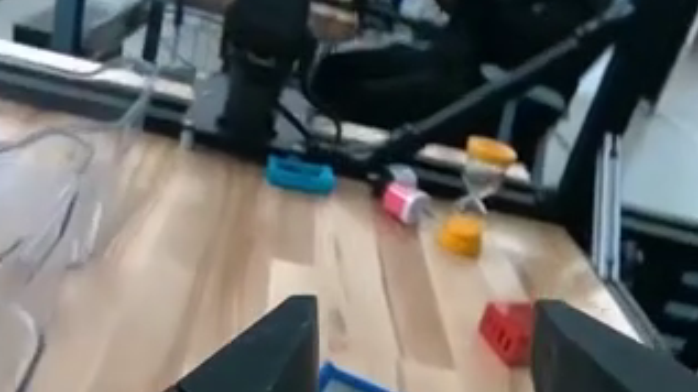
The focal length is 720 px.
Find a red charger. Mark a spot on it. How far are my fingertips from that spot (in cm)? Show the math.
Where the fingertips would meet: at (425, 342), depth ≈ 11.0 cm
Red charger: at (509, 318), depth ≈ 49.8 cm
Ahead = object depth - fingertip depth = 49.8 - 11.0 = 38.8 cm
Right of the fingertips ≈ 9.4 cm
Down from the fingertips ≈ 5.1 cm
Distance = √(ahead² + right² + down²) = √(38.8² + 9.4² + 5.1²) = 40.2 cm
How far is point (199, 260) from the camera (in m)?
0.503
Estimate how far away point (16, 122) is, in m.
0.631
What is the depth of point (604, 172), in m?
0.745
